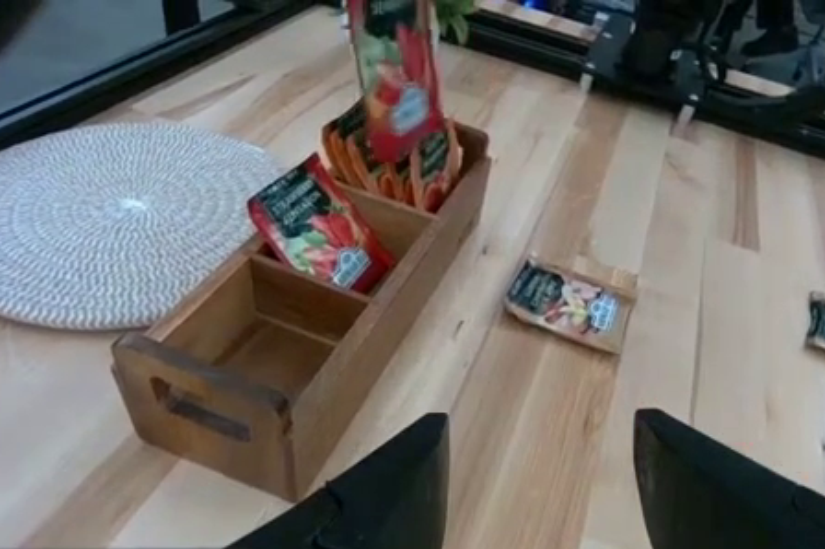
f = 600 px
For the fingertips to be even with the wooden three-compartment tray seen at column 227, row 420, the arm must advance 4 inches.
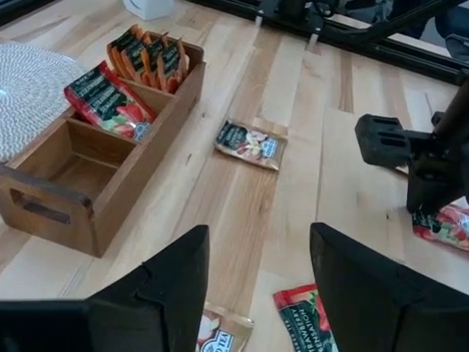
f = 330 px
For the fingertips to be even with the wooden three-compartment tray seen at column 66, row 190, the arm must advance 4 inches.
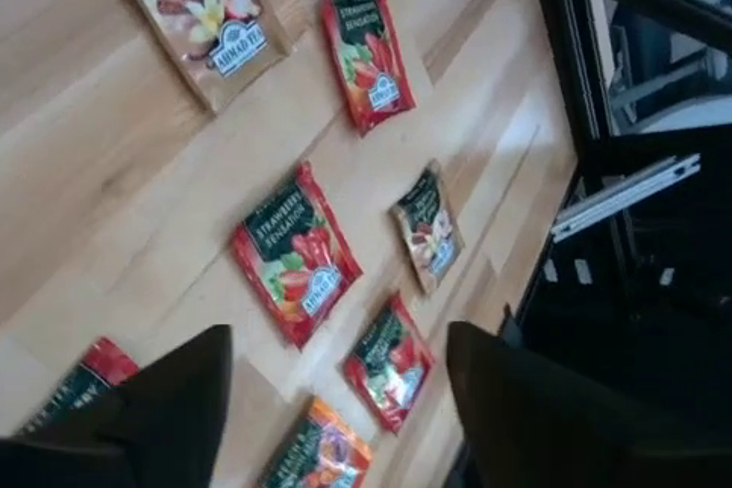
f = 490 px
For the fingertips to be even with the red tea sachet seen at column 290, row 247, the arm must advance 5 inches.
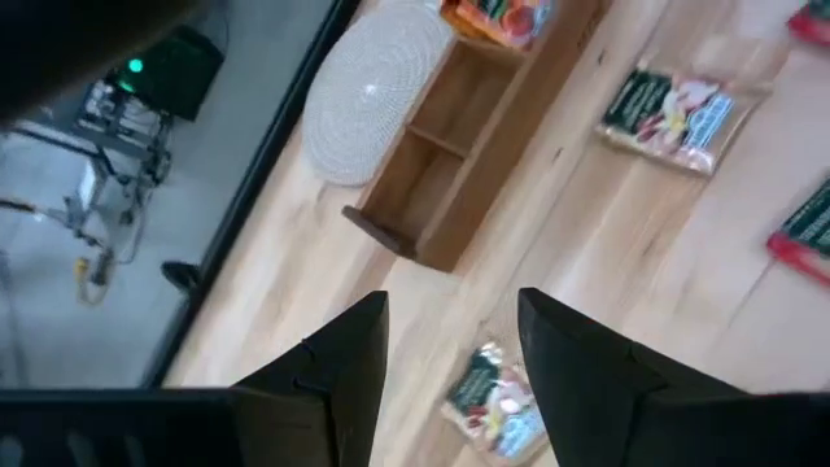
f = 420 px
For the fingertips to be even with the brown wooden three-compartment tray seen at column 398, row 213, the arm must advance 10 inches.
